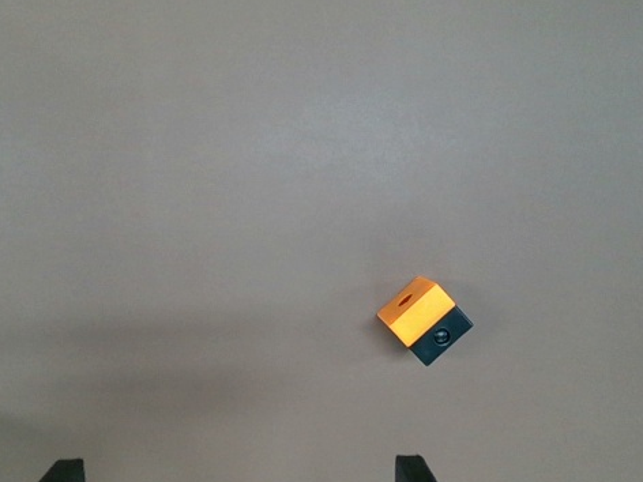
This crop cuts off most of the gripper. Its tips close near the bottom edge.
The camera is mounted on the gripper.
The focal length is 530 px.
Along where the gripper points, the separation between its tips and the block at (427,320) is 41.0 cm.
With respect to the gripper tips, the lateral displacement of the block at (427,320) is 18.0 cm right.
